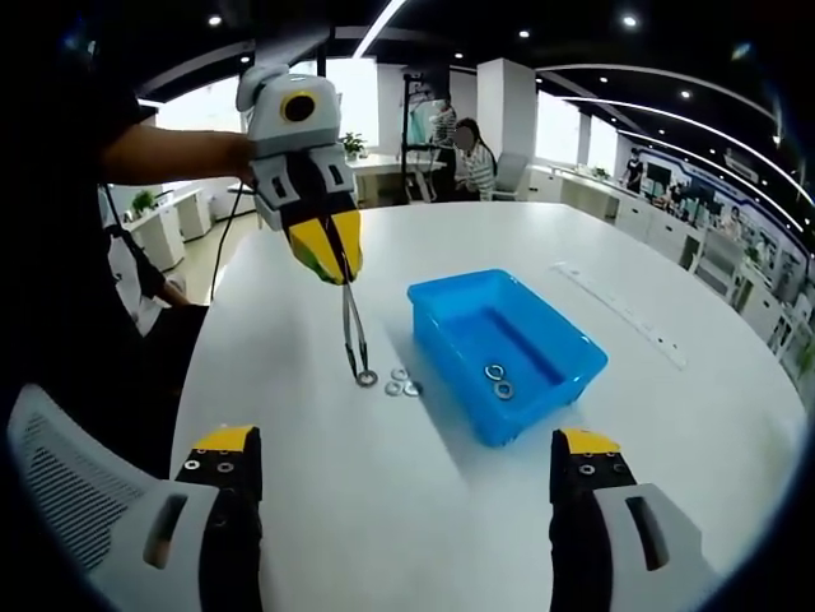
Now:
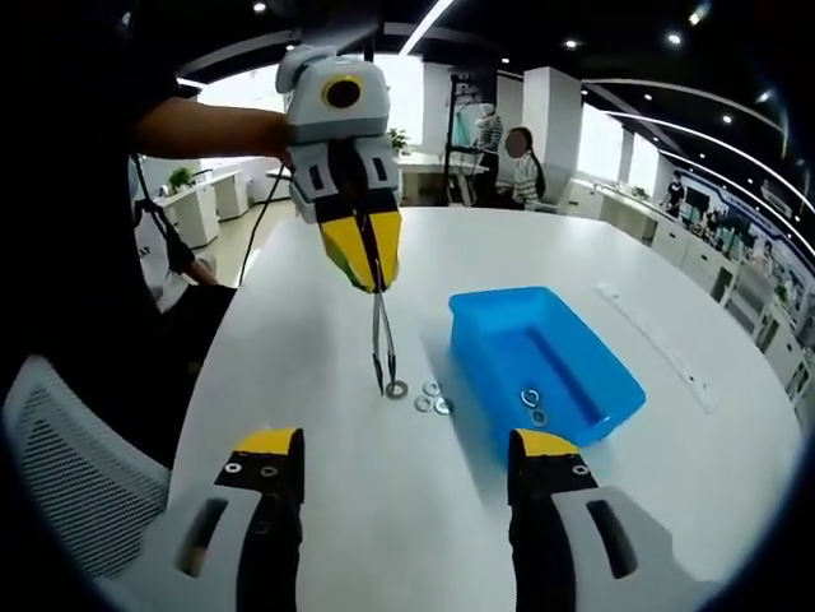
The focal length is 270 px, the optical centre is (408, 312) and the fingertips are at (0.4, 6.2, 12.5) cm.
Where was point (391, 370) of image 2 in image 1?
[363, 358]
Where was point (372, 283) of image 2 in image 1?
[340, 275]
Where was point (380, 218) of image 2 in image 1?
[341, 217]
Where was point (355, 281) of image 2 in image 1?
[325, 275]
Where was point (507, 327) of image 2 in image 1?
[465, 310]
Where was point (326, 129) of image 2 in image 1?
[285, 142]
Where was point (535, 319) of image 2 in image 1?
[492, 299]
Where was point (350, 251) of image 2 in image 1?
[317, 248]
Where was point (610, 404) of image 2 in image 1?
[573, 370]
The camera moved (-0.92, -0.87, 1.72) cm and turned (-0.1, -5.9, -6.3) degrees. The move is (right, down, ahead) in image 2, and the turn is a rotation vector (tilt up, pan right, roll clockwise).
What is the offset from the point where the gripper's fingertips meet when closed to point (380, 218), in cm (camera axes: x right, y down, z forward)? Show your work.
In image 1: (341, 217)
Lens distortion: small
Without the rotation = (341, 217) rotated by (0.1, 5.9, 6.3) degrees = (380, 213)
Shift in y = 213 - 218 = -5 px, too small to triangulate
Depth by eye: about 15.8 cm
Right of the camera: about -1.7 cm
Down from the camera: about -5.7 cm
Offset = (right, down, depth) - fingertips = (-1.7, -5.7, 15.8) - (0.4, 6.2, 12.5) = (-2.1, -11.9, 3.3) cm
If I closed now, would that point be between the fingertips? no
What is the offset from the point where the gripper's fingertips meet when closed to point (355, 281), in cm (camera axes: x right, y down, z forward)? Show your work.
In image 1: (325, 275)
Lens distortion: too large to triangulate
Depth by eye: about 15.0 cm
Right of the camera = (x - centre x) * depth / focal length = (355 - 408) * 15.0 / 270 = -2.9 cm
Down from the camera = (y - centre y) * depth / focal length = (281 - 312) * 15.0 / 270 = -1.7 cm
Offset = (right, down, depth) - fingertips = (-2.9, -1.7, 15.0) - (0.4, 6.2, 12.5) = (-3.3, -7.9, 2.5) cm
If I closed now, would that point be between the fingertips? no
